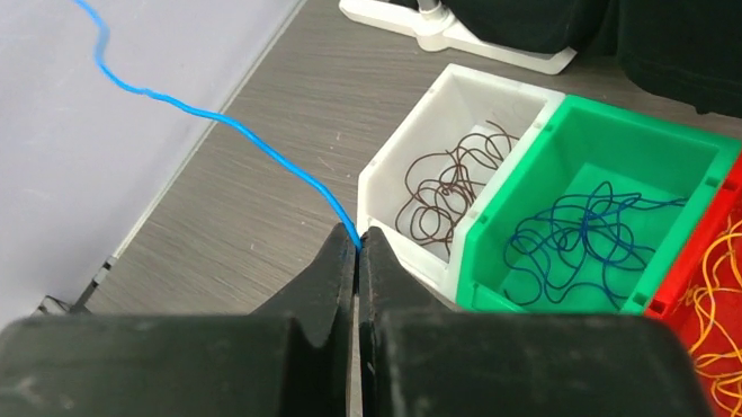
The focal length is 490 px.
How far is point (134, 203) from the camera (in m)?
0.768
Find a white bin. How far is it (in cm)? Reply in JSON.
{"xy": [472, 97], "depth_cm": 46.3}
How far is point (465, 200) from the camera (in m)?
0.451
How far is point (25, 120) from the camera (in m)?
0.630
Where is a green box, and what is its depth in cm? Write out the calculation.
Pixel: (664, 160)
Endpoints: (514, 170), (670, 266)
Size in pixels = sqrt((670 - 514)^2 + (266 - 170)^2) = 183 px
True size ≈ 11.8 cm
Distance = focal length * true size / size in pixels = 490 * 11.8 / 183 = 31.6 cm
